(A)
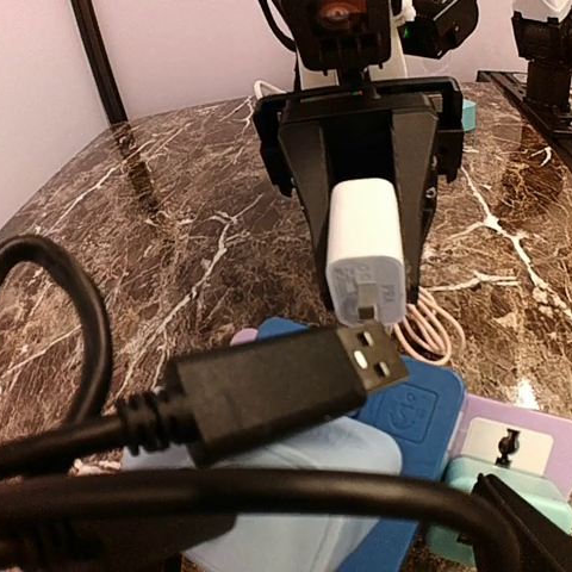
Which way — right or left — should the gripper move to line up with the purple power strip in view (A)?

right

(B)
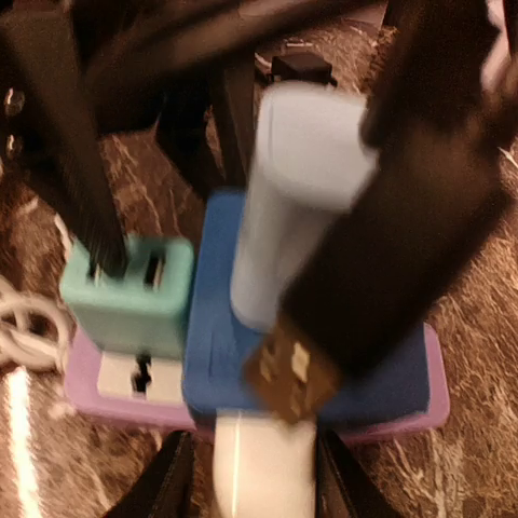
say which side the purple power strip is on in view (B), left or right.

left

